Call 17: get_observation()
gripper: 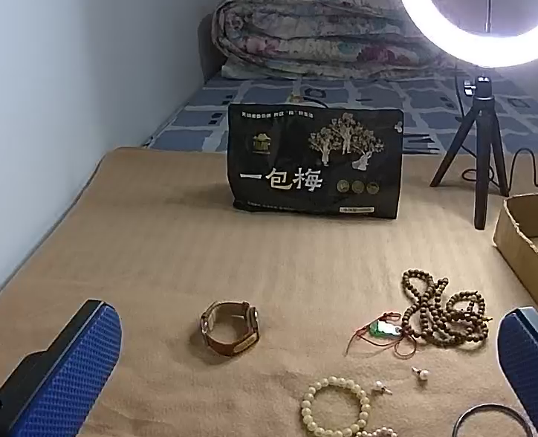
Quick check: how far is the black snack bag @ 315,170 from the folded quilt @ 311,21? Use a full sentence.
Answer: Measured in 3D, the distance from the black snack bag @ 315,170 to the folded quilt @ 311,21 is 81.5 cm.
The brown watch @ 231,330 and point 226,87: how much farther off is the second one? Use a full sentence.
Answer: With the brown watch @ 231,330 set to zero depth, point 226,87 sits at 84.4 cm.
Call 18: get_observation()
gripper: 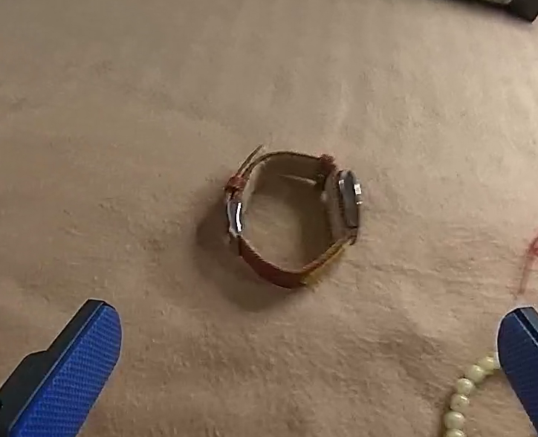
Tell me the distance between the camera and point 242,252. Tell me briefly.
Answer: The z-distance from the camera to point 242,252 is 19.1 cm.
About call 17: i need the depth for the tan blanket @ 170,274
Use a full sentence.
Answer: The camera sees the tan blanket @ 170,274 at a depth of 52.2 cm.
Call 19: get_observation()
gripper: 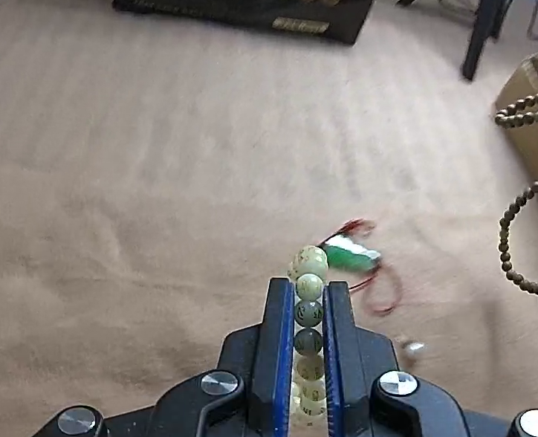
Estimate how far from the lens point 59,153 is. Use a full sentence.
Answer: The estimated depth of point 59,153 from the camera is 27.5 cm.
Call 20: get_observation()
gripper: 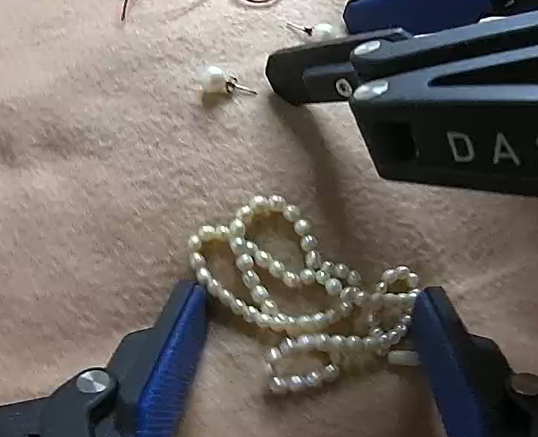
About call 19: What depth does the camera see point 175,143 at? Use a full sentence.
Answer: Relative to the camera, point 175,143 sits at a depth of 29.6 cm.
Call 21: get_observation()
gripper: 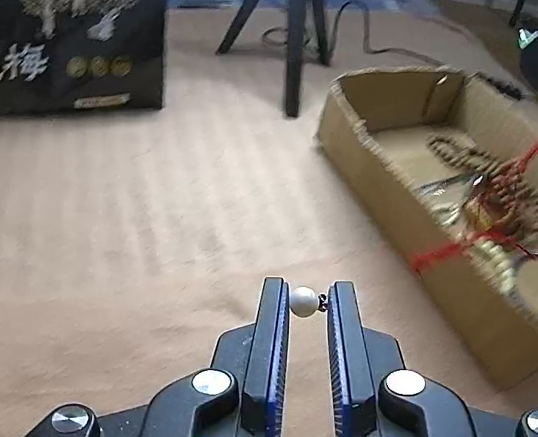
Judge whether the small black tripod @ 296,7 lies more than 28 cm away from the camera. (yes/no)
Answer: yes
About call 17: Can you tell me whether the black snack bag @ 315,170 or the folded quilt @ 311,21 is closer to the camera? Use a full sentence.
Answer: The black snack bag @ 315,170 and the folded quilt @ 311,21 differ in depth, and the closer of them is the black snack bag.
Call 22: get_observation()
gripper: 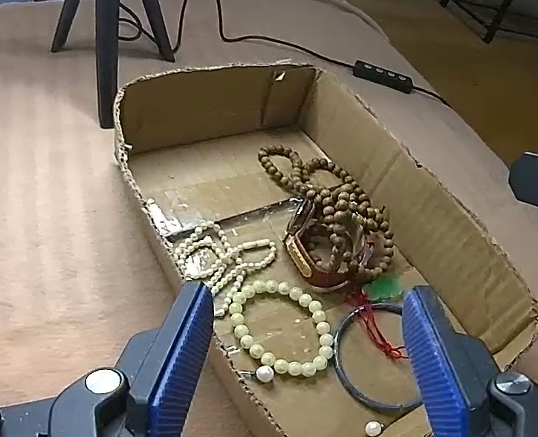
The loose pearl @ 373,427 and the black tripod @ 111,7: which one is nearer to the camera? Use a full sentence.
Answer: Depth-wise, of the loose pearl @ 373,427 and the black tripod @ 111,7, the nearer is the loose pearl.
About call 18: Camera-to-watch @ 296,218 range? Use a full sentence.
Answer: The z-distance from the camera to the watch @ 296,218 is 20.6 cm.
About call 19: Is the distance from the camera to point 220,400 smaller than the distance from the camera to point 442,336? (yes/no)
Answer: yes
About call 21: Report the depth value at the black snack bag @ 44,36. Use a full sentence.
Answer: Measured from the camera, the black snack bag @ 44,36 is 32.6 cm away.
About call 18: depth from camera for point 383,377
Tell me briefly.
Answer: The range from the camera to point 383,377 is 17.4 cm.
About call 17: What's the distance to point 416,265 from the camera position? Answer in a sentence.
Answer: The distance from the camera to point 416,265 comes out to 52.0 cm.
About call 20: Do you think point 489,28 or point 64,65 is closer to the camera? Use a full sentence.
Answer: Between point 489,28 and point 64,65, the one that comes first in depth is point 489,28.
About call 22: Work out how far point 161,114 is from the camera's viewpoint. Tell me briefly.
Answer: In camera coordinates, point 161,114 has a depth of 30.9 cm.
